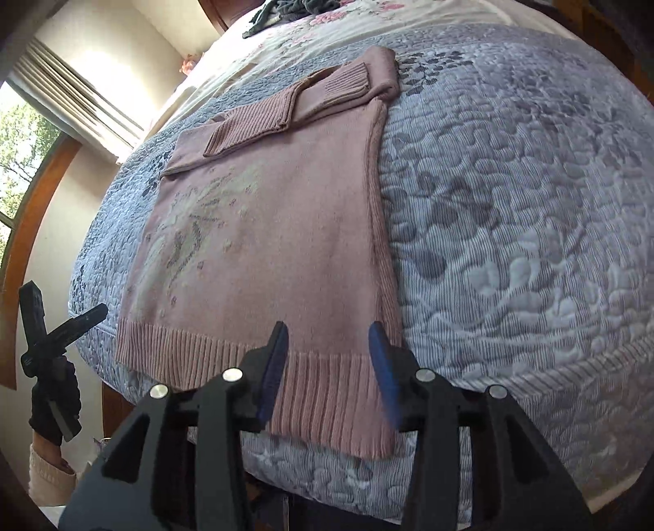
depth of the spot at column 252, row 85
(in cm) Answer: 50.2 centimeters
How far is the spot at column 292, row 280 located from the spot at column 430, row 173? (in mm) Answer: 151 millimeters
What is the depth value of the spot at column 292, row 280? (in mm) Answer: 214 millimeters
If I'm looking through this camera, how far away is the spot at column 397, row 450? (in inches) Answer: 5.4 inches
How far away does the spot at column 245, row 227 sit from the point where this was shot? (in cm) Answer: 26.6 centimeters
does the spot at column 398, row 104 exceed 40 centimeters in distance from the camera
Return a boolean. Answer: false
